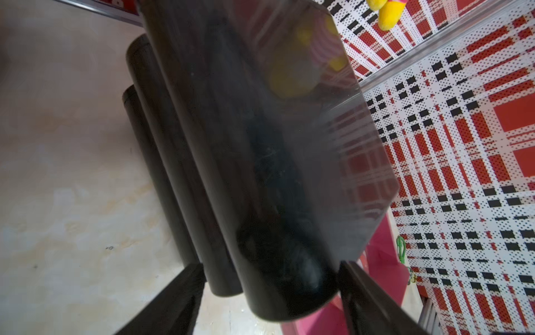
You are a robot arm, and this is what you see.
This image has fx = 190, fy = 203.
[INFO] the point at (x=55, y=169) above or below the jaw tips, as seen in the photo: above
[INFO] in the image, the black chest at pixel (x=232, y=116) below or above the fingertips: above
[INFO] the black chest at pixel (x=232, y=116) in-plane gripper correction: left: 1.9 cm, up: 6.6 cm
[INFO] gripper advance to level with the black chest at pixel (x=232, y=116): 3.4 cm
